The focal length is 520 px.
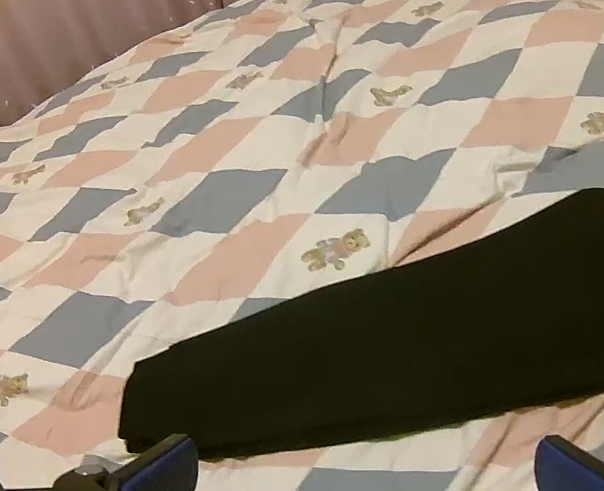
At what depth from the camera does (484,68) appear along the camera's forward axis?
827 millimetres

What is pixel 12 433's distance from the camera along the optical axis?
569 millimetres

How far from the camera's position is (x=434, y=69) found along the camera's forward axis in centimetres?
87.3

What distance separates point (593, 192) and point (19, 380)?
2.607ft

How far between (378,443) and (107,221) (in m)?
0.587

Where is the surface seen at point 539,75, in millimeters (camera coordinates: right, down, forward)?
(385, -300, 774)

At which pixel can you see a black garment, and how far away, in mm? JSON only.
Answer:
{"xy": [483, 317], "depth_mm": 509}

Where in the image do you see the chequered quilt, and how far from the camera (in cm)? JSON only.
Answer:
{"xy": [241, 165], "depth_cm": 80.9}

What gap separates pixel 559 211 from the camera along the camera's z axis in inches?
22.23

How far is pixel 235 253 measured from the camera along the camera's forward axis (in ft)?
2.269

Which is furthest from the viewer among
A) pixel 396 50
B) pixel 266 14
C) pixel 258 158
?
pixel 266 14

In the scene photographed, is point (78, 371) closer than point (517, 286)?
No

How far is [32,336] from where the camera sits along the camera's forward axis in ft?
2.215

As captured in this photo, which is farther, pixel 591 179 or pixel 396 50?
pixel 396 50

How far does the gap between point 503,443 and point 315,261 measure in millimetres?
313

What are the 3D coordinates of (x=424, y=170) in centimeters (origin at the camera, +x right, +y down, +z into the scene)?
(16.8, -10.7, 70.5)

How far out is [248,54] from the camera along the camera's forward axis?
106.5 cm

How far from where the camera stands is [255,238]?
2.278ft

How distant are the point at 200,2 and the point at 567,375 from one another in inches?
72.12
